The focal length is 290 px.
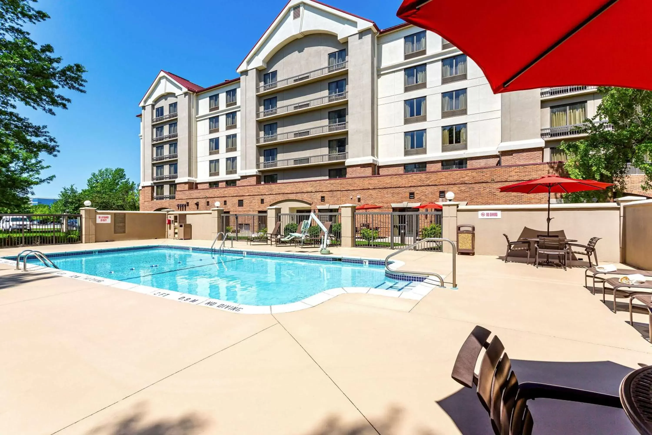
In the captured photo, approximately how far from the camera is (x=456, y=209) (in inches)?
453

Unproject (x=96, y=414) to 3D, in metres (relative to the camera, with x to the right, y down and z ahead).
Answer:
(-1.72, 1.48, 2.15)

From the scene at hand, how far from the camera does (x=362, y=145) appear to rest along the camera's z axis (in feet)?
79.9

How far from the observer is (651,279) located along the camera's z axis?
6.04m

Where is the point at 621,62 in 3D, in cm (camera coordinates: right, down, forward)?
(240, -125, 233)

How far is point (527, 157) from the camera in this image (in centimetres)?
1991

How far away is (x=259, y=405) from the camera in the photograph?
226cm

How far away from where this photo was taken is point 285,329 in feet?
12.2

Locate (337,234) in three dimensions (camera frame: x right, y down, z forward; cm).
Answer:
(64, 97, 1634)

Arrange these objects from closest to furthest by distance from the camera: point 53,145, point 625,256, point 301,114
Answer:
1. point 625,256
2. point 53,145
3. point 301,114

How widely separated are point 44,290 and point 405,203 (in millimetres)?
19086

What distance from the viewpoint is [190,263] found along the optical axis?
438 inches

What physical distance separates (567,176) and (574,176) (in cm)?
418

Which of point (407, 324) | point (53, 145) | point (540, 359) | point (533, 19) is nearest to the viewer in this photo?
point (533, 19)

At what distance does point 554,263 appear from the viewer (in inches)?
336

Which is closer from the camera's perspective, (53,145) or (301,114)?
(53,145)

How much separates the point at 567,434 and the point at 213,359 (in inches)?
117

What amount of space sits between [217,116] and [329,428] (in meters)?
37.5

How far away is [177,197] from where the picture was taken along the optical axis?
33.7m

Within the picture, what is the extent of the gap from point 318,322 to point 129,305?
10.8 feet

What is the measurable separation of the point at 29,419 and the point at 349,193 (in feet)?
70.6

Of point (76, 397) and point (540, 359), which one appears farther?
point (540, 359)

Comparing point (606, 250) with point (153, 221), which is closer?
point (606, 250)
